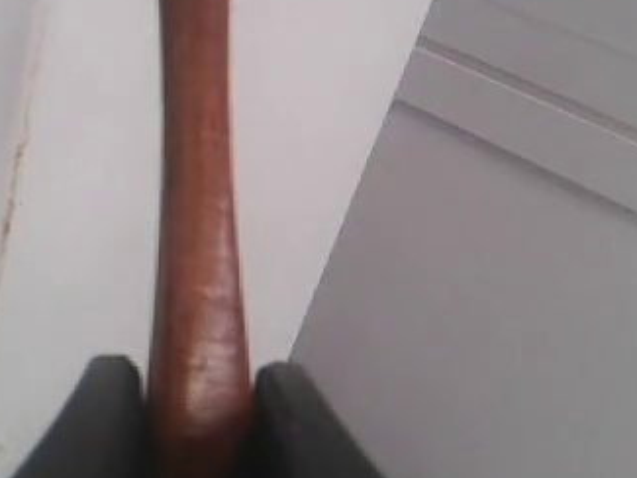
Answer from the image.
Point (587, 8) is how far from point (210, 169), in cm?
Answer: 80.3
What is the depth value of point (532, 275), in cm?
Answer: 91.4
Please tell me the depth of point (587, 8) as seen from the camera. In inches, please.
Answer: 33.6
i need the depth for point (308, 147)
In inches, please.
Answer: 18.3
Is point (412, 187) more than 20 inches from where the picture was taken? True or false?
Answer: True
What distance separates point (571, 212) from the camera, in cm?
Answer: 88.9
